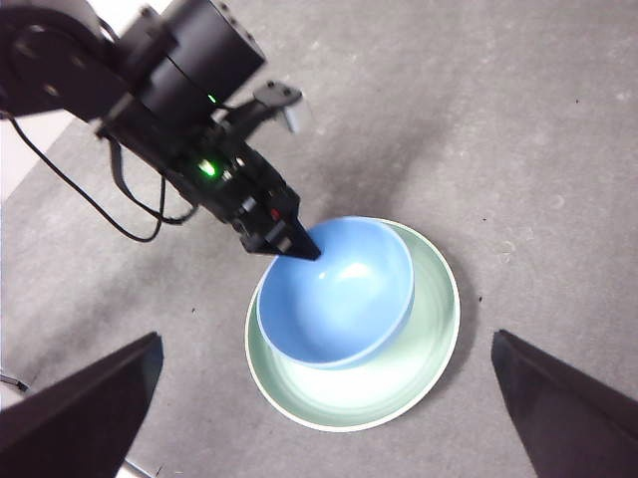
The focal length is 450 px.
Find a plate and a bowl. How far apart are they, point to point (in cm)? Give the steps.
Plate: pixel (433, 328), depth ≈ 39.4 cm
Bowl: pixel (339, 290), depth ≈ 41.5 cm
Offset in the image plane ≈ 8.7 cm
Depth offset = 41.5 - 39.4 = 2.1 cm
Distance = √(offset in the image plane² + depth offset²) = √(8.7² + 2.1²) = 8.9 cm
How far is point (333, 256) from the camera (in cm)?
41.9
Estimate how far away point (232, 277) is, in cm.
50.0
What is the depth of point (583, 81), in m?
0.478
